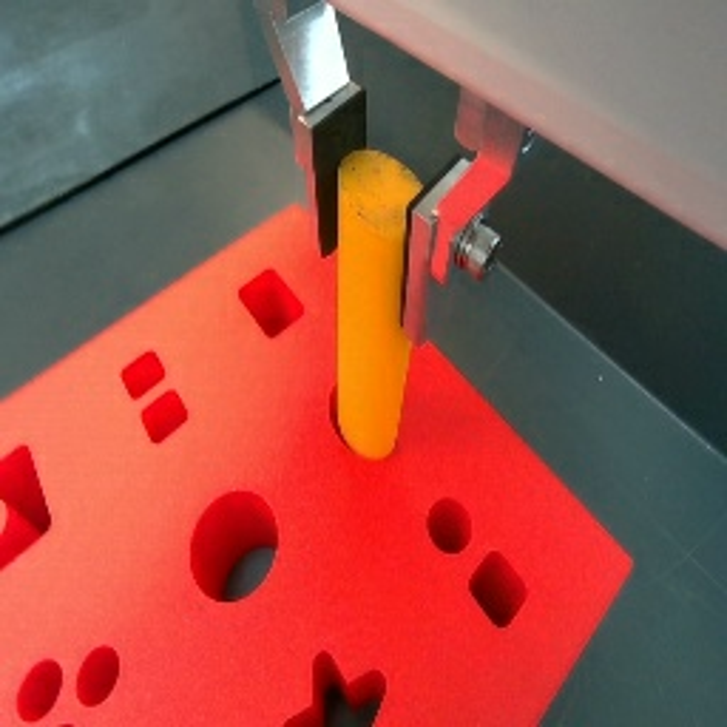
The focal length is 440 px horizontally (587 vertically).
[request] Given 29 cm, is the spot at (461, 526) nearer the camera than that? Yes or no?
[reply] Yes
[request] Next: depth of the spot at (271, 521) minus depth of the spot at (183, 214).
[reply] -15.5 cm
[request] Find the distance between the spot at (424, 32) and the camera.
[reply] 7.5 cm
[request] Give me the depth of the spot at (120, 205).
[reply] 36.0 cm
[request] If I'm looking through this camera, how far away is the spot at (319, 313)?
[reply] 23.6 cm
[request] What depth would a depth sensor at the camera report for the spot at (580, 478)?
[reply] 24.1 cm
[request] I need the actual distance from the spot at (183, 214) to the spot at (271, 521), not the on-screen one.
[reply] 23.3 cm
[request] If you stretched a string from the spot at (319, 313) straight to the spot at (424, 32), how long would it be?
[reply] 16.5 cm
